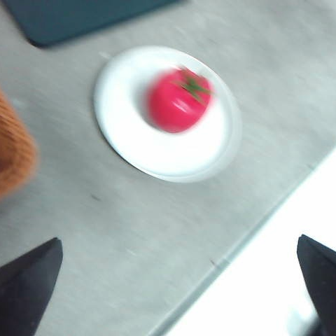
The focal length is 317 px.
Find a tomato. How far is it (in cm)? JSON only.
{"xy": [177, 104], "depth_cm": 36.7}
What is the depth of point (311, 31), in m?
0.596
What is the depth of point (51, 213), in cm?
33.2
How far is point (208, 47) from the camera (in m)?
0.490
